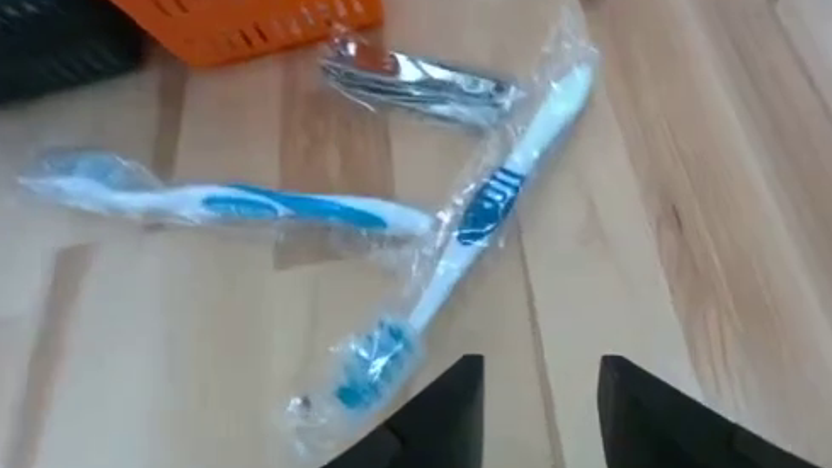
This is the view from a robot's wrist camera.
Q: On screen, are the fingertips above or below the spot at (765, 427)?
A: above
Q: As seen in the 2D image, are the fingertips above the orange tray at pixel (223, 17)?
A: no
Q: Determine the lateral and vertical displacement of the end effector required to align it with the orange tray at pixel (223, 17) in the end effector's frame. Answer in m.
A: left 0.11 / up 0.08
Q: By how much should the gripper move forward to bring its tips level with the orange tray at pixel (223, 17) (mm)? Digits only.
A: 138
